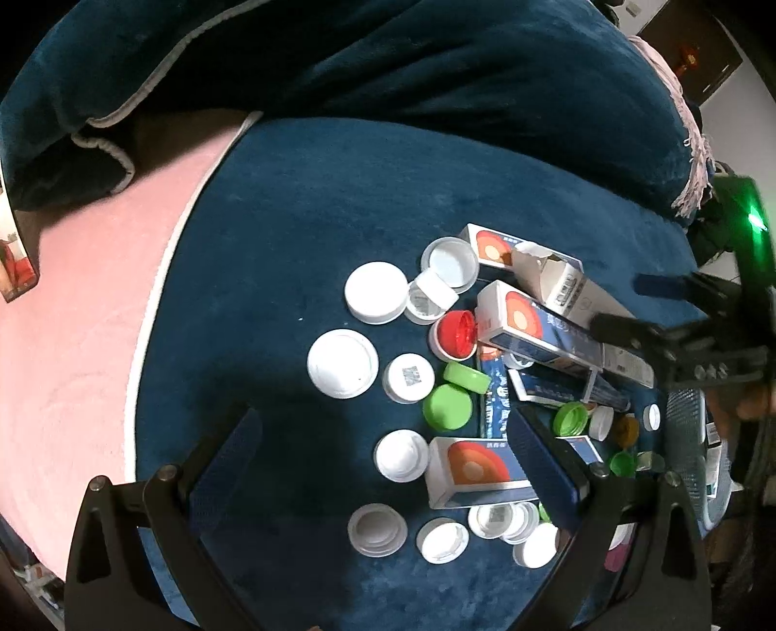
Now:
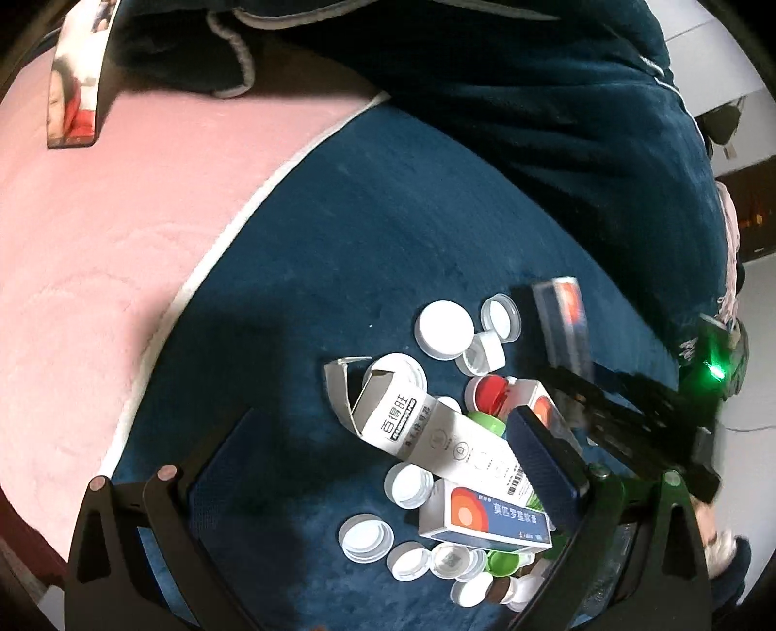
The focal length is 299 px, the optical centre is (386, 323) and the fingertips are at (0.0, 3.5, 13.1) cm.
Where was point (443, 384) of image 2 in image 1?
[399, 344]
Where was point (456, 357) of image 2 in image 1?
[400, 312]
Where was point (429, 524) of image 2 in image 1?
[437, 492]
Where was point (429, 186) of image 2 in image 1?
[326, 170]
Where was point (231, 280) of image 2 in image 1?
[171, 331]
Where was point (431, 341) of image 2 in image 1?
[363, 308]
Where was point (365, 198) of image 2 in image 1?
[262, 210]
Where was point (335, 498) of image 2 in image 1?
[331, 495]
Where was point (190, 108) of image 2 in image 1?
[97, 214]
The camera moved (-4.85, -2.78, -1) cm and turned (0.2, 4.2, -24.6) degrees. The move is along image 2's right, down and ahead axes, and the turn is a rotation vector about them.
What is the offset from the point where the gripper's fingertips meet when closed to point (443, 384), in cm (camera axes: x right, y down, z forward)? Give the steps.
Match in image 1: (399, 344)
Lens distortion: small
Corrected for the turn = (399, 344) rotated by (-0.2, -4.2, 24.6) degrees = (368, 344)
Parallax in x = 368 - 443 = -75 px
Pixels from centre = 368 - 386 = -18 px
Depth = (focal length * move right - pixels from centre * move ahead) / parallax = (299 * (-4.85) - (-18) * (-1)) / (-75) = (-1450.15 - 18) / (-75) = -1468.15 / (-75) = 19.6 cm
Right of the camera = (x - centre x) * depth / focal length = (443 - 386) * 19.6 / 299 = 3.7 cm
Down from the camera = (y - centre y) * depth / focal length = (384 - 323) * 19.6 / 299 = 4.0 cm
From the fingertips = (right, down, depth) - fingertips = (3.7, 4.0, 19.6) - (0.0, 3.5, 13.1) = (3.7, 0.5, 6.5) cm
Would closing now pinch that exact spot? no
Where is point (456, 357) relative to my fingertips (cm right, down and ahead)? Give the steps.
Match in image 1: (400, 312)
Lens distortion: small
Corrected for the turn = (400, 312) rotated by (-0.2, -4.2, 24.6) degrees = (382, 315)
Parallax in x = 382 - 456 = -74 px
Pixels from centre = 382 - 386 = -4 px
Depth = (focal length * move right - pixels from centre * move ahead) / parallax = (299 * (-4.85) - (-4) * (-1)) / (-74) = (-1450.15 - 4) / (-74) = -1454.15 / (-74) = 19.7 cm
Right of the camera = (x - centre x) * depth / focal length = (456 - 386) * 19.7 / 299 = 4.6 cm
Down from the camera = (y - centre y) * depth / focal length = (357 - 323) * 19.7 / 299 = 2.2 cm
From the fingertips = (right, down, depth) - fingertips = (4.6, 2.2, 19.7) - (0.0, 3.5, 13.1) = (4.6, -1.3, 6.6) cm
Would closing now pinch that exact spot? no
